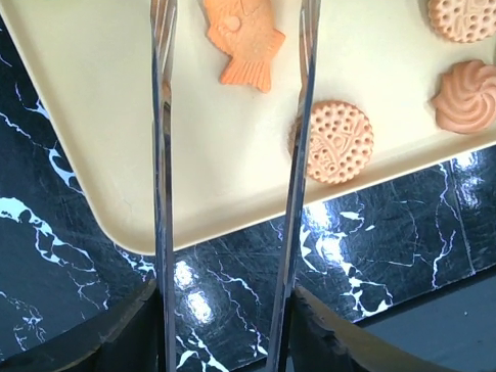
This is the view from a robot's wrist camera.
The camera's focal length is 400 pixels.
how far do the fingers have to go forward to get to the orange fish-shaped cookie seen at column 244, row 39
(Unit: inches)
approx. 5.5 in

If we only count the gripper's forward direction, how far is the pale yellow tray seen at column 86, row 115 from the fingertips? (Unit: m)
approx. 0.124 m

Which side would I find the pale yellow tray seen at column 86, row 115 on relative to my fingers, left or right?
left

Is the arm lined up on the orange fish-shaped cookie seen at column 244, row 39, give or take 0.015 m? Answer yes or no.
no

